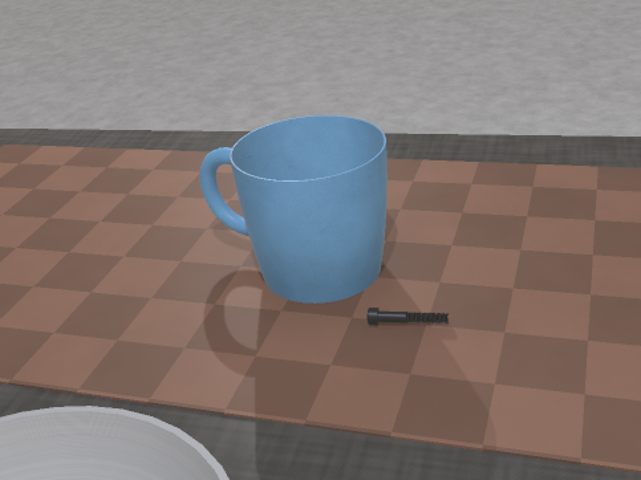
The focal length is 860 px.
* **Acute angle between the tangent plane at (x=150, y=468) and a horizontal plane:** 57 deg
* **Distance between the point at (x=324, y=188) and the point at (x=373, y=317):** 73 mm
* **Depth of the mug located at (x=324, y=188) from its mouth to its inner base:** 77 mm
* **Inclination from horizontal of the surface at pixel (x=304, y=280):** 81 deg
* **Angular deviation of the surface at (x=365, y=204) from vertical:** 4 deg
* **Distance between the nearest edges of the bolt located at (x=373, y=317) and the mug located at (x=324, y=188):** 23 mm
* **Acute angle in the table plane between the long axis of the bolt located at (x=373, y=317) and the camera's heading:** 76 deg
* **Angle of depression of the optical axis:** 30 deg
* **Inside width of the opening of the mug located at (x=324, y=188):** 84 mm
